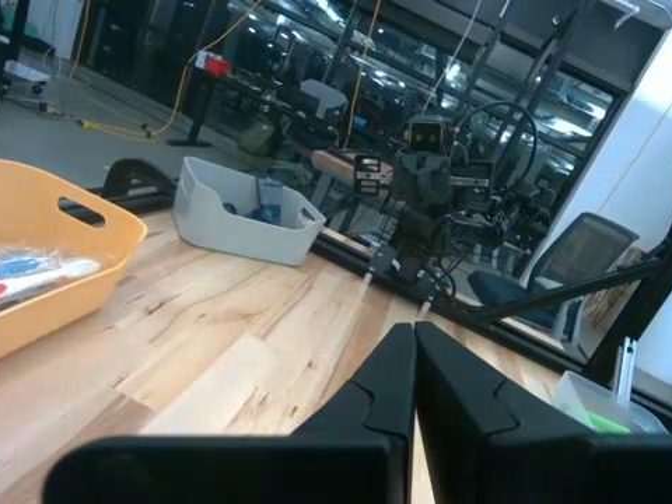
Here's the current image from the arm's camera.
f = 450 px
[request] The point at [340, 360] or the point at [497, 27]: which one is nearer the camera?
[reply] the point at [340, 360]
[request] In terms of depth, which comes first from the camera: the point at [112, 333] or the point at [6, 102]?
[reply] the point at [112, 333]
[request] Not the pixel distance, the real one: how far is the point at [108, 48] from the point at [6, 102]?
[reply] 1.65 metres
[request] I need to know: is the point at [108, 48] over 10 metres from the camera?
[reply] no
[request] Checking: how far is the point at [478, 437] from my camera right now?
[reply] 0.06 metres
